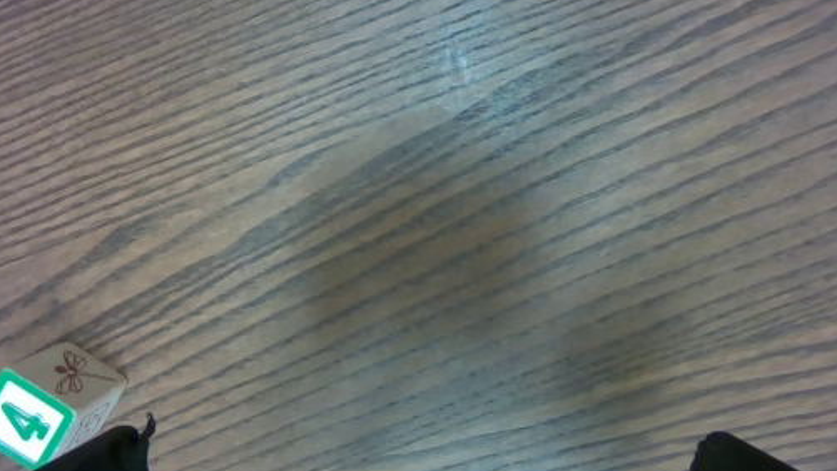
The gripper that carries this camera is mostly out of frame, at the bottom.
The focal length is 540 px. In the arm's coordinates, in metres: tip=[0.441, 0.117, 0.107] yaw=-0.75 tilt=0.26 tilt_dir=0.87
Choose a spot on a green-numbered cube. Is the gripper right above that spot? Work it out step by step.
Green-numbered cube: pixel (22, 416)
Going straight down, the gripper lands at: (439, 304)
Offset right in the image ≈ -0.143 m
Offset up in the image ≈ -0.035 m
Image right, in the arm's axes = (cos(yaw), sin(yaw)) = (cos(-0.75), sin(-0.75)) = (0.732, -0.682)
Image up, in the arm's axes = (-sin(yaw), cos(yaw)) = (0.682, 0.732)
Move = offset right · image right + offset up · image up = -0.143 · (0.732, -0.682) + (-0.035) · (0.682, 0.732) = (-0.129, 0.072) m
Goal = tip + move = (0.441, 0.117) + (-0.129, 0.072) = (0.312, 0.189) m
Distance to move = √((-0.129)² + 0.072²) = 0.148 m
Lined up (within 0.02 m)? 0.148 ≥ 0.02, so no
